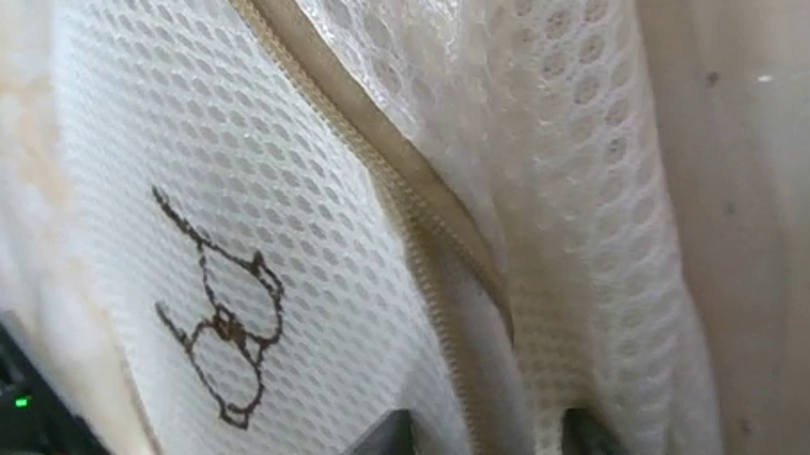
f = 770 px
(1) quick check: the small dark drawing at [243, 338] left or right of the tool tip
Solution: left
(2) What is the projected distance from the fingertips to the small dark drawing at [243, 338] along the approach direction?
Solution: about 1.3 inches
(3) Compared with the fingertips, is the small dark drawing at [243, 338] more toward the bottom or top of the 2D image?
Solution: top
